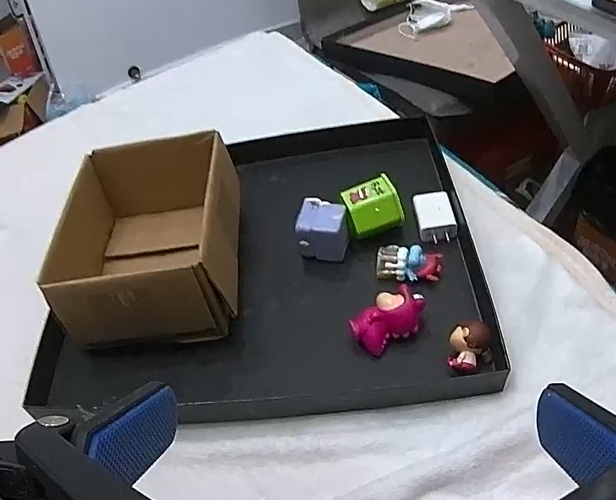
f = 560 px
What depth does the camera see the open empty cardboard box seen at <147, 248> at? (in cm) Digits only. 54.2
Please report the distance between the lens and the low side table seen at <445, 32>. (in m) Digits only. 0.881
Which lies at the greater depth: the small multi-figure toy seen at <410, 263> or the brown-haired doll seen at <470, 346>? small multi-figure toy
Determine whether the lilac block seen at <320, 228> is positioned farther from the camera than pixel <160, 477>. Yes
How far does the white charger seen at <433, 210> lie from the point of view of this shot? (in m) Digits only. 0.508
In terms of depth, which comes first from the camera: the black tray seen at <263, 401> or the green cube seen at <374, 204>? black tray
